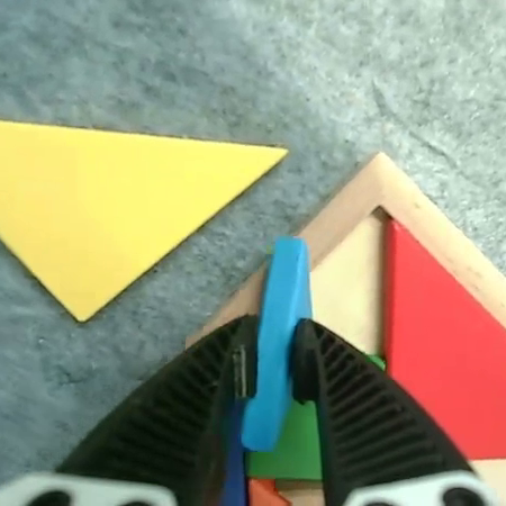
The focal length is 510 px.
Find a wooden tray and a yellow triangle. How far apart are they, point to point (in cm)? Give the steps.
Wooden tray: at (440, 236), depth: about 12.9 cm
Yellow triangle: at (87, 202), depth: about 12.4 cm
Gap in the image plane: about 8.8 cm
Depth gap = 12.9 - 12.4 = 0.5 cm
Straight-line distance = sqrt(gap in the image plane^2 + depth gap^2) = sqrt(8.8^2 + 0.5^2) = 8.8 cm
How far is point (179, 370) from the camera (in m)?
0.10
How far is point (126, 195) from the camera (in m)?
0.12
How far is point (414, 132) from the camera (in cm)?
13.3
